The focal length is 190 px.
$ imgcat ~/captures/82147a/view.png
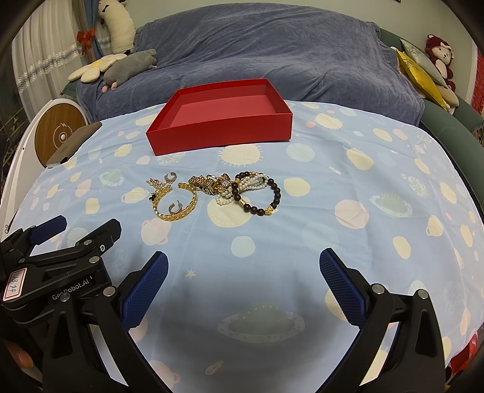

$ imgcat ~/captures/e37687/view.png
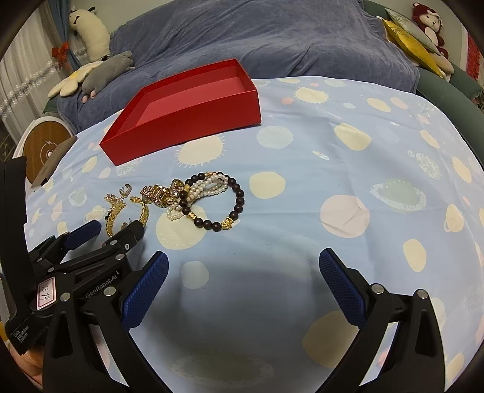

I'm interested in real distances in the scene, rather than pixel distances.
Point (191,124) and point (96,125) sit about 17 in from each other.
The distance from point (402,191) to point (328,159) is 4 in.
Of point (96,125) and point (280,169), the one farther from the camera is point (96,125).
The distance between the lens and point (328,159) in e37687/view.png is 7 in.
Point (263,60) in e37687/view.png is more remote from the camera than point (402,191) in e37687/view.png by 19 in.
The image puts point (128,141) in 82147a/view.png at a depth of 14 in.
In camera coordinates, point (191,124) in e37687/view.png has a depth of 9 in.
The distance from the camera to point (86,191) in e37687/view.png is 9 in.
